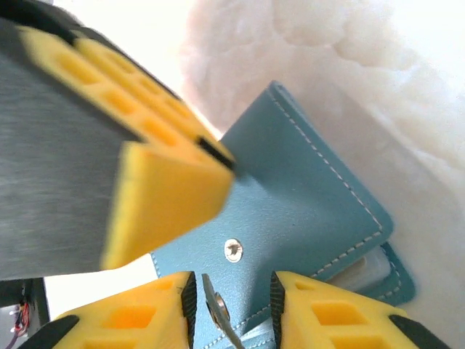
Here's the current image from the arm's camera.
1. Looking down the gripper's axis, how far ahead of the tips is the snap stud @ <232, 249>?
1.7 cm.
